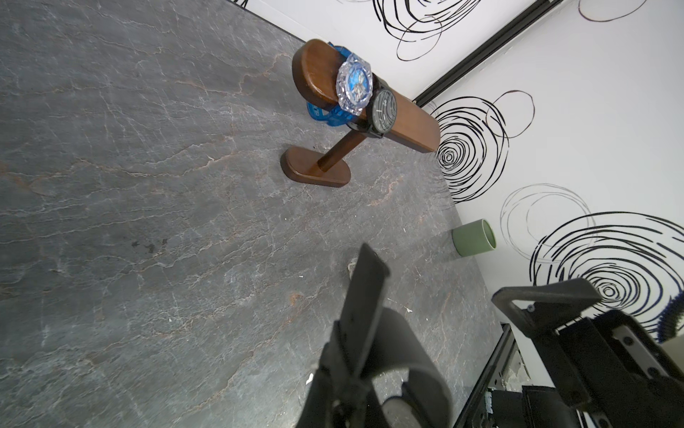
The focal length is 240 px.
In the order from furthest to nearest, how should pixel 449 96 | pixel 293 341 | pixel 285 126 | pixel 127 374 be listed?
pixel 449 96
pixel 285 126
pixel 293 341
pixel 127 374

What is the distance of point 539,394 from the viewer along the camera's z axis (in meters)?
0.41

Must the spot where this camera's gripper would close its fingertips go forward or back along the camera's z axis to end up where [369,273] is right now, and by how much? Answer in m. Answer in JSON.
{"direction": "back", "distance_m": 0.034}

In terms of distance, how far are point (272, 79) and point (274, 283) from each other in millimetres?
297

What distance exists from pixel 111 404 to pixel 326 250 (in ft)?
0.78

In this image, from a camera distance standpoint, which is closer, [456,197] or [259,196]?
[259,196]

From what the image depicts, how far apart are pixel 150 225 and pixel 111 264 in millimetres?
39

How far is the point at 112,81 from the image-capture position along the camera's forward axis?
230 millimetres

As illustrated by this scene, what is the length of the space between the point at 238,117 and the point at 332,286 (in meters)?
0.25

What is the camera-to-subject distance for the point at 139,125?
23.4 centimetres

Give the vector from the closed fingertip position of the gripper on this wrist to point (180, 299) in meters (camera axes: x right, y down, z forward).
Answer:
(-0.141, 0.018, 0.115)

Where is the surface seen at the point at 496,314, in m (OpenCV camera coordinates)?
(0.446, 0.263, 0.682)

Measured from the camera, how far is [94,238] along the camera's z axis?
0.614 ft

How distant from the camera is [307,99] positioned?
8.26 inches

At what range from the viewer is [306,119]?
405 millimetres

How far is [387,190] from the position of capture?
505 mm

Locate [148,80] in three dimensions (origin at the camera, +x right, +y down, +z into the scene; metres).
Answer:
(-0.203, -0.135, 0.253)

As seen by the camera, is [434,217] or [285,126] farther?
[434,217]

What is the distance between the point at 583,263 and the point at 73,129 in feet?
3.10

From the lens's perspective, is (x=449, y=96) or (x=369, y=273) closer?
(x=369, y=273)

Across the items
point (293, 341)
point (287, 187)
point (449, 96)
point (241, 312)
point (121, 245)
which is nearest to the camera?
point (121, 245)

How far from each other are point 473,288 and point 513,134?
42.4 cm

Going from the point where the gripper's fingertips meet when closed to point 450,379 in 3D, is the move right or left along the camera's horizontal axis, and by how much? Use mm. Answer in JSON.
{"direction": "right", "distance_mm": 204}

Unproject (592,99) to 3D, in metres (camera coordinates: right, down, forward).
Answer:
(0.607, -0.264, 0.574)

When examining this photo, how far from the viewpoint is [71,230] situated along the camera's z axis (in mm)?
180

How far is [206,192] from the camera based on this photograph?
256mm

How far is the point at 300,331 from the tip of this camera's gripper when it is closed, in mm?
200
